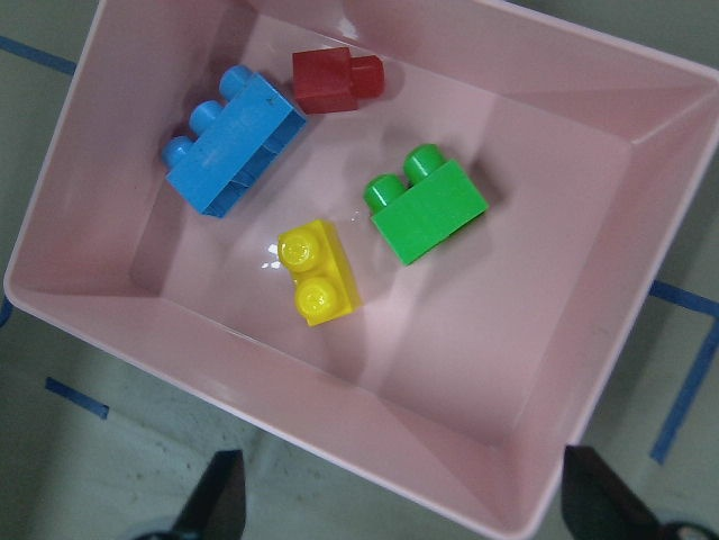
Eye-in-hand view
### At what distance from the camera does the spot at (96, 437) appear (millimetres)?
409

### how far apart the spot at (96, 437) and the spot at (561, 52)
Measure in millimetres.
418

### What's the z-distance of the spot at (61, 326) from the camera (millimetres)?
291

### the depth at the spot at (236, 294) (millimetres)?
381

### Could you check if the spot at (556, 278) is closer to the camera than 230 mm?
No.

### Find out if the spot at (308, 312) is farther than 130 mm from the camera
Yes.

